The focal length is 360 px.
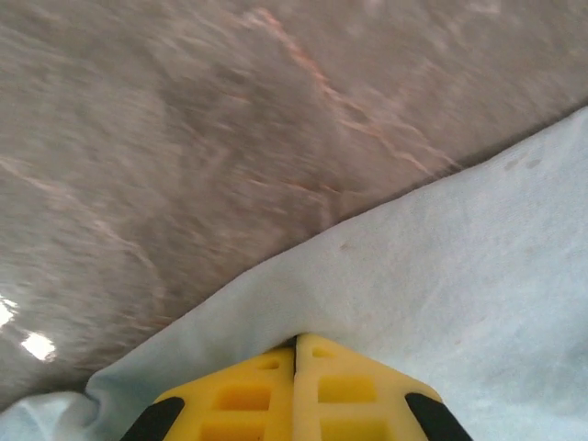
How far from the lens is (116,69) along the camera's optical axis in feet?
0.23

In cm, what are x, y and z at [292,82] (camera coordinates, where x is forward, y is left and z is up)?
(7.5, -0.1, 2.9)

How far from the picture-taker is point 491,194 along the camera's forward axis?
88 millimetres

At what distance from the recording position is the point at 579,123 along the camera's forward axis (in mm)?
86

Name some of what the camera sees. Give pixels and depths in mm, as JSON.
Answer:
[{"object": "pale cloth", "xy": [459, 276], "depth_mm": 92}]

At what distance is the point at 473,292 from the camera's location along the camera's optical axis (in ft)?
0.31

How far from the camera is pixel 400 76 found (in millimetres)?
78

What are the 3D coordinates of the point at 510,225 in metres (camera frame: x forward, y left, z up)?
(0.090, -0.056, -0.001)

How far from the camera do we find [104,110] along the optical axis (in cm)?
7.1

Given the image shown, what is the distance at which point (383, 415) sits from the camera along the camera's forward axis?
5.8cm

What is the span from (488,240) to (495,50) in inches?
1.74

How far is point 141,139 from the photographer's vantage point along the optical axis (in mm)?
74

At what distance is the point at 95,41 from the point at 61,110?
0.01 m

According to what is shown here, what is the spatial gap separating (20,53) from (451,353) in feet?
0.40
